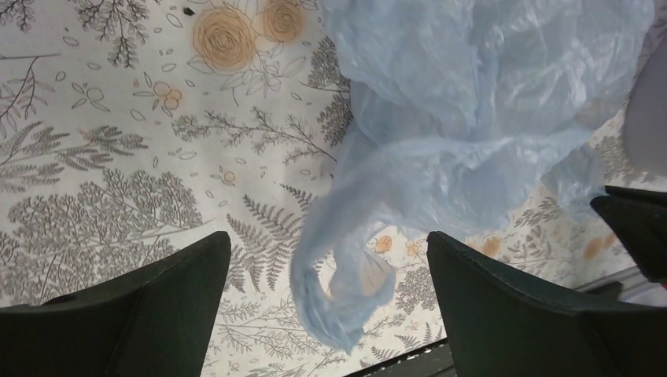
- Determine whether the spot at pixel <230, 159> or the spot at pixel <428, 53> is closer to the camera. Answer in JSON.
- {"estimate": "spot at pixel <428, 53>"}
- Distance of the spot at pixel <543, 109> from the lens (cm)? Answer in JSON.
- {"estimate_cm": 21.4}
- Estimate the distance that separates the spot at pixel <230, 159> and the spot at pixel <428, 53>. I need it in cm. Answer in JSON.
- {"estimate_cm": 15.0}
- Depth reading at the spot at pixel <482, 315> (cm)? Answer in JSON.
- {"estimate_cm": 9.6}
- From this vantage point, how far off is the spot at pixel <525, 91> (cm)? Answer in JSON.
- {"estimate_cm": 20.8}
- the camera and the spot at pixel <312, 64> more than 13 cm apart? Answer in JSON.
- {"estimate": true}
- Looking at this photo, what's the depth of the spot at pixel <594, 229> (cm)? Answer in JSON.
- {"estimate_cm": 47.8}
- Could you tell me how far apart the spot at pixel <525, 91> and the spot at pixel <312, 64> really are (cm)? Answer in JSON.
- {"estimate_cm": 14.3}
